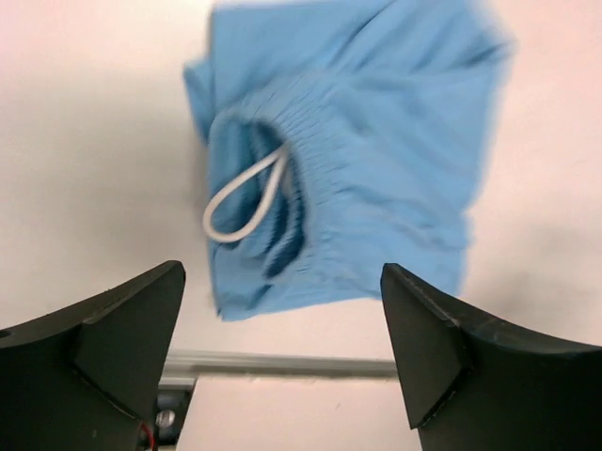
Checking the shorts @ (376,160) against the rail @ (282,364), the one with less depth is the shorts.
The nearer to the camera, of the spot at pixel (363,137) and the spot at pixel (27,145), is the spot at pixel (27,145).
The spot at pixel (113,188) appears at a camera distance of 293 mm.
The estimated distance from the shorts @ (376,160) to the spot at pixel (354,341) is 229 mm.
For the spot at pixel (354,341) versus the spot at pixel (442,29), closer to the camera is the spot at pixel (442,29).
Measured from the camera, the spot at pixel (559,267) is 488 mm away.
The spot at pixel (38,351) sits 68 mm from the camera.
The 3D distance between the spot at pixel (559,267) and the rail @ (282,364) comes to 387 mm.
